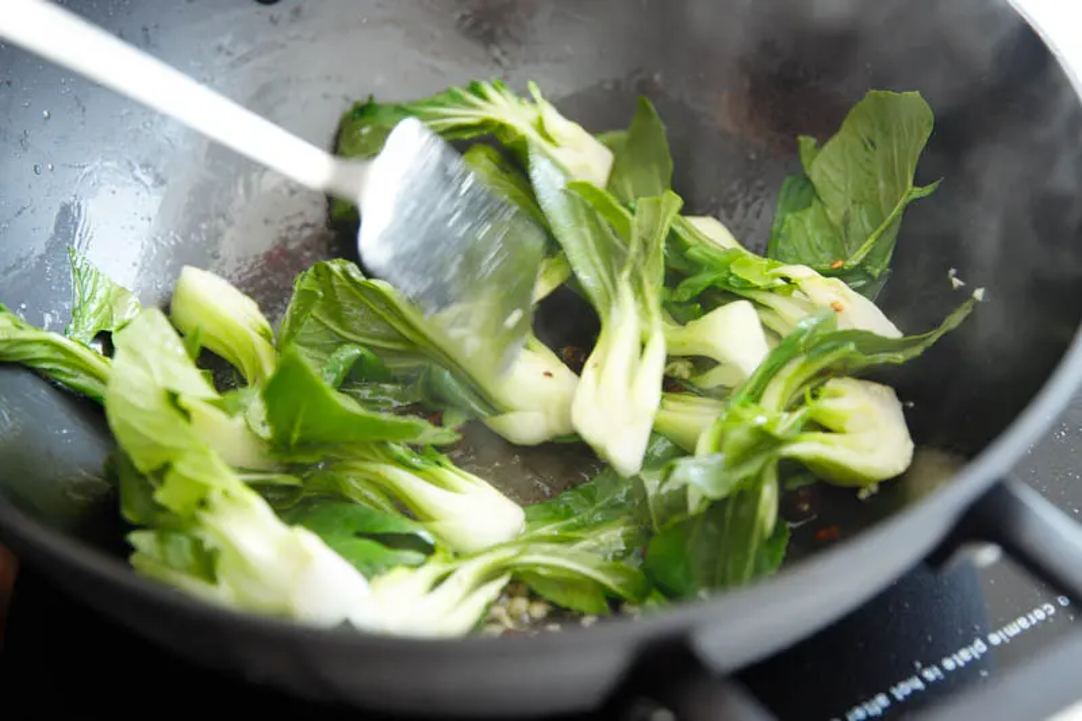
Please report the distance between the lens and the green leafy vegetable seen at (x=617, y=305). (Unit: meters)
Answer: Approximately 0.575 meters
